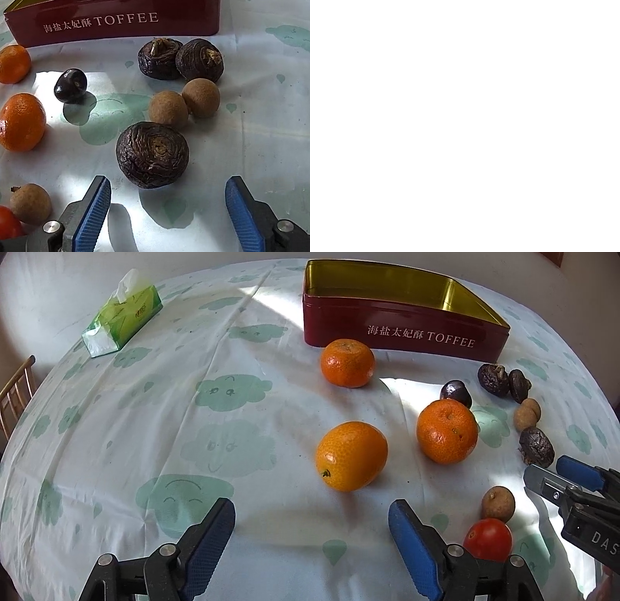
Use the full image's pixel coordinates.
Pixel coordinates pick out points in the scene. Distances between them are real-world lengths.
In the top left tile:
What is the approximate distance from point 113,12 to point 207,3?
8.1cm

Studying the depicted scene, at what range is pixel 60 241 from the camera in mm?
73

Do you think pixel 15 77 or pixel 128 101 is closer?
pixel 128 101

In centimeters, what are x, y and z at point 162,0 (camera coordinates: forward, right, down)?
(17.2, 0.6, -10.2)

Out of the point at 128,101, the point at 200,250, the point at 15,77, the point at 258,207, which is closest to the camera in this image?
the point at 258,207

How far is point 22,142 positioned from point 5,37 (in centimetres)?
22.5

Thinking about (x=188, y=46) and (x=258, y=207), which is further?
(x=188, y=46)

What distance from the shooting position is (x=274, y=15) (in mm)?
211

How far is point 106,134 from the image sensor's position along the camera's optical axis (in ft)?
0.505

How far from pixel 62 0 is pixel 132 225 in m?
0.191

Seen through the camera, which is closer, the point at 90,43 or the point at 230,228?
the point at 230,228

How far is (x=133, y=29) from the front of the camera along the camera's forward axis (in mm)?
200

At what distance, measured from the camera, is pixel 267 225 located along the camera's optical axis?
74 mm

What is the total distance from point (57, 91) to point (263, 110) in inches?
5.81

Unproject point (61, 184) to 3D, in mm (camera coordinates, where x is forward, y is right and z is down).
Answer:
(138, -60, 37)

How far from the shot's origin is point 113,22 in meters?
0.195

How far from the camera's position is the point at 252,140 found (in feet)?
0.449

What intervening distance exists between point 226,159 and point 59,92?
0.407 ft

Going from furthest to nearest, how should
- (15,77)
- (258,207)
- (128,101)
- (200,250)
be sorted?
(15,77)
(128,101)
(200,250)
(258,207)

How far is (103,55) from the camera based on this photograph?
20.1cm

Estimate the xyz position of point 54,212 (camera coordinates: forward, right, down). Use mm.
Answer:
(127, -62, 53)

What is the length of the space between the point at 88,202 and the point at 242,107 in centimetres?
11.4

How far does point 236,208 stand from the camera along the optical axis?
9.8 centimetres
